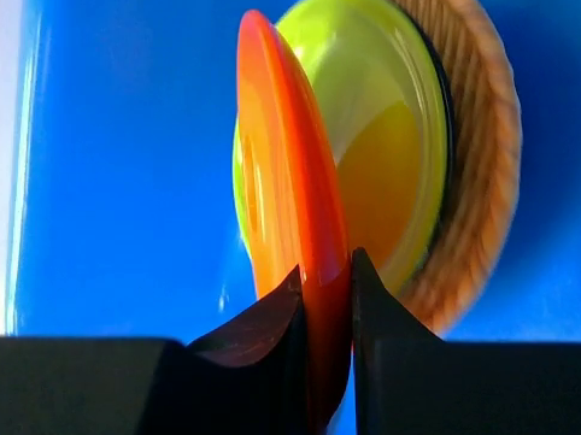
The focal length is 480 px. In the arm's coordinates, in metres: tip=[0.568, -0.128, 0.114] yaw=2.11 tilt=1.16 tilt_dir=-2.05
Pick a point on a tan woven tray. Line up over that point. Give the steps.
Tan woven tray: pixel (475, 218)
Spot straight below the gripper: (440, 250)
Gap right in the picture ≈ 0.017 m
Gap up in the picture ≈ 0.012 m
Picture right, in the arm's axes = (cos(yaw), sin(yaw)) = (cos(2.11), sin(2.11)) = (-0.513, 0.858)
Picture up, in the arm's axes = (-sin(yaw), cos(yaw)) = (-0.858, -0.513)
Move = gap right · picture right + gap up · picture up = 0.017 · (-0.513, 0.858) + 0.012 · (-0.858, -0.513) = (-0.019, 0.008) m
Goal = tip + move = (0.568, -0.128) + (-0.019, 0.008) = (0.549, -0.120) m
Length of the move = √((-0.019)² + 0.008²) = 0.021 m
Lined up to begin with (within 0.02 m)? 0.021 ≥ 0.02, so no
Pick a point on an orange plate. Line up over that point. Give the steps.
Orange plate: pixel (301, 180)
Spot straight below the gripper: (440, 250)
Gap right in the picture ≈ 0.019 m, ignoring height (the point only appears left of the landing spot because of the viewpoint)
Gap up in the picture ≈ 0.022 m
Picture right, in the arm's axes = (cos(yaw), sin(yaw)) = (cos(2.11), sin(2.11)) = (-0.513, 0.858)
Picture up, in the arm's axes = (-sin(yaw), cos(yaw)) = (-0.858, -0.513)
Move = gap right · picture right + gap up · picture up = 0.019 · (-0.513, 0.858) + 0.022 · (-0.858, -0.513) = (-0.029, 0.005) m
Goal = tip + move = (0.568, -0.128) + (-0.029, 0.005) = (0.539, -0.123) m
Length of the move = √((-0.029)² + 0.005²) = 0.029 m
Lined up to begin with (within 0.02 m)? 0.029 ≥ 0.02, so no
